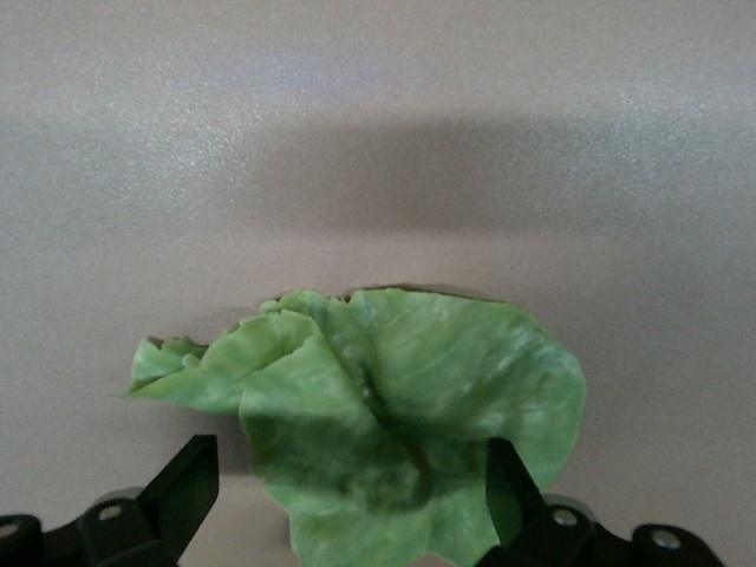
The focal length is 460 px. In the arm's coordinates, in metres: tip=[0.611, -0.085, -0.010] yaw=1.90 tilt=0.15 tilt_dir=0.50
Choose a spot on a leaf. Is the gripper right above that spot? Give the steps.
Leaf: at (390, 414)
Spot straight below the gripper: (352, 461)
Error right in the picture ≈ 0.013 m
Error up in the picture ≈ 0.026 m
Picture right, in the arm's axes = (cos(yaw), sin(yaw)) = (cos(1.90), sin(1.90)) = (-0.323, 0.946)
Picture up, in the arm's axes = (-sin(yaw), cos(yaw)) = (-0.946, -0.323)
Move = error right × picture right + error up × picture up = 0.013 × (-0.323, 0.946) + 0.026 × (-0.946, -0.323) = (-0.029, 0.004) m
New position = tip + move = (0.611, -0.085) + (-0.029, 0.004) = (0.582, -0.081) m
Length of the move = √((-0.029)² + 0.004²) = 0.029 m
Lined up (within 0.02 m)? 0.029 ≥ 0.02, so no
